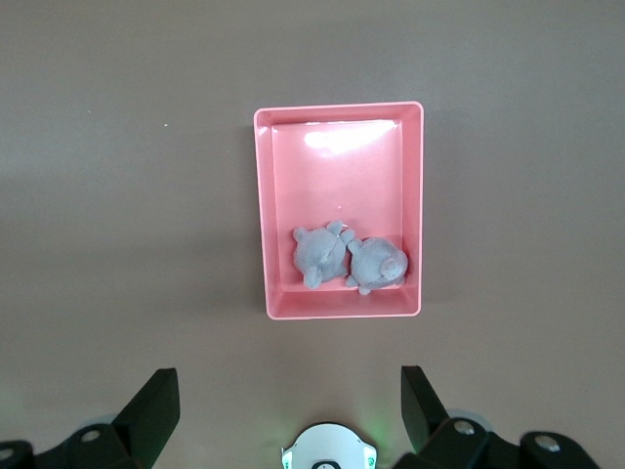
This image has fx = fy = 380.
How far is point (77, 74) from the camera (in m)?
0.63
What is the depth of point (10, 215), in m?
0.68
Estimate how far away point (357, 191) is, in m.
0.65
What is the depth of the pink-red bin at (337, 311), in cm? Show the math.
Real span: about 24.8 cm
Edges: (259, 213), (422, 208)
Span in pixels = sqrt((422 - 259)^2 + (213 - 208)^2) = 163 px
Distance = focal length * real span / span in pixels = 380 * 24.8 / 163 = 57.8 cm
